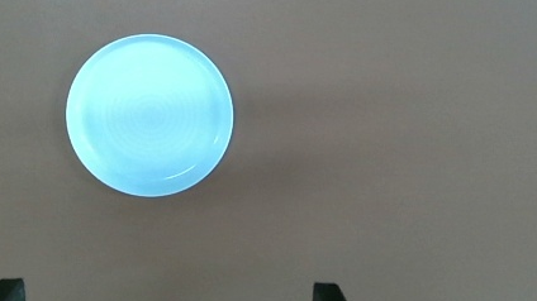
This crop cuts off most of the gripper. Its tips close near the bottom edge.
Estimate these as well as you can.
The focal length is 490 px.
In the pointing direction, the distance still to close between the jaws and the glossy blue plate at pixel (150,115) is 15.7 in.
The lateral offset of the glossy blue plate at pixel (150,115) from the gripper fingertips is 1.9 in left.
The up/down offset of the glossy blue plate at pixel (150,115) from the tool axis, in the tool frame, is 0.6 in up.
